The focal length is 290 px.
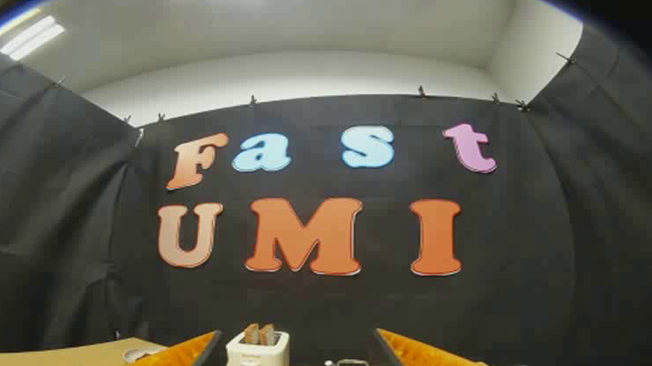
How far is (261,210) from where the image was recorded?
907 mm

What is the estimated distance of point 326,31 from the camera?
169.8cm

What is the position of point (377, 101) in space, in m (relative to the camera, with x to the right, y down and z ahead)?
(0.196, -0.359, 1.035)

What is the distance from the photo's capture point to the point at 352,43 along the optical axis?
1803 millimetres

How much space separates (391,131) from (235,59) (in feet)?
4.584

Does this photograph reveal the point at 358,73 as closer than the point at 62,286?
No

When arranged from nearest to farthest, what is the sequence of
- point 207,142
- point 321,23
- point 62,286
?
point 62,286 → point 207,142 → point 321,23

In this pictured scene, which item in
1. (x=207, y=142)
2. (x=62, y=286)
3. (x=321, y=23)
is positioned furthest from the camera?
(x=321, y=23)

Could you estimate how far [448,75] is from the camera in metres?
1.744

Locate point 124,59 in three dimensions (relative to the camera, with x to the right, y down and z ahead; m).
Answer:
(-1.432, -1.195, 1.590)

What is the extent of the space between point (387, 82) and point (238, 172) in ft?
3.915

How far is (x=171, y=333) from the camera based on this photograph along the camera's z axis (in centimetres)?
76.9

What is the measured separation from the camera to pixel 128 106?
5.357 feet

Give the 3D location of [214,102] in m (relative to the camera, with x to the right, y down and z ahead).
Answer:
(-0.644, -0.588, 1.583)

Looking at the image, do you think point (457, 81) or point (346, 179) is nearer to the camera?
point (346, 179)

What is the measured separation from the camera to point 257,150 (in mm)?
1008

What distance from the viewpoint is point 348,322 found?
2.421ft

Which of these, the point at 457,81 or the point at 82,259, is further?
the point at 457,81

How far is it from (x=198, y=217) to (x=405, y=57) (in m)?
1.792

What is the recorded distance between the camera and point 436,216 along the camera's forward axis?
838 millimetres

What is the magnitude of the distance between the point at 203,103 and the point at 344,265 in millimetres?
1389

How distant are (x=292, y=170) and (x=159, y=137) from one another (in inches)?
26.40

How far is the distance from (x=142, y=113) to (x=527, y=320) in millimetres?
2331
